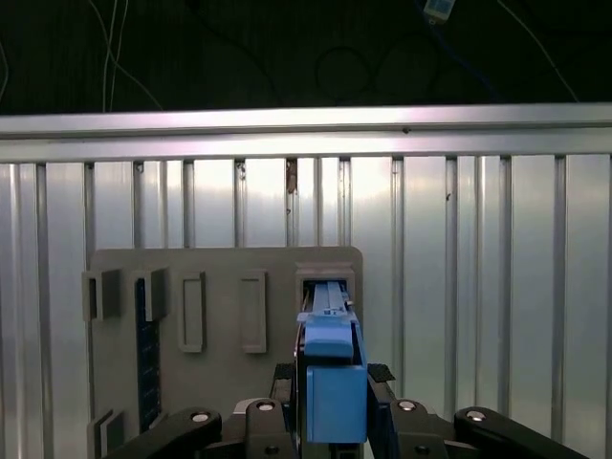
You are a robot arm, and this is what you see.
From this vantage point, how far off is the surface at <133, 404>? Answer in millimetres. approximately 289 mm
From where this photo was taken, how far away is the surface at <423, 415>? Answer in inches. approximately 5.2 in
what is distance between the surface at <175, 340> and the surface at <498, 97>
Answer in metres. approximately 1.139 m
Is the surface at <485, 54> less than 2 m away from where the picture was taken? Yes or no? yes
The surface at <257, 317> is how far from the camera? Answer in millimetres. approximately 274 mm
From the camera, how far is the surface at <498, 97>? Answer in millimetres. approximately 1084 mm
